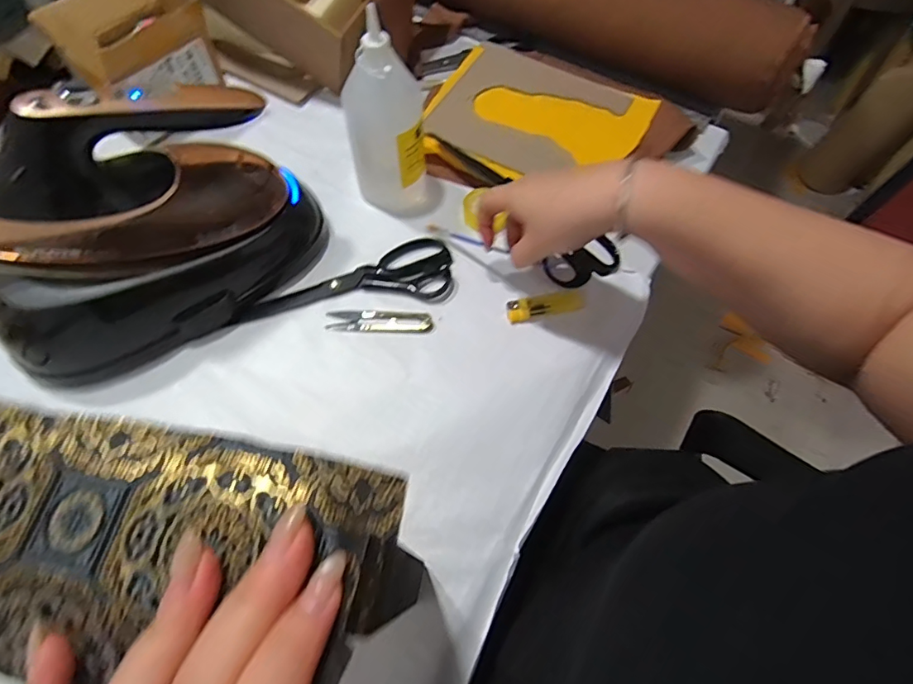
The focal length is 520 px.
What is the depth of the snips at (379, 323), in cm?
50.8
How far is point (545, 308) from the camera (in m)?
0.51
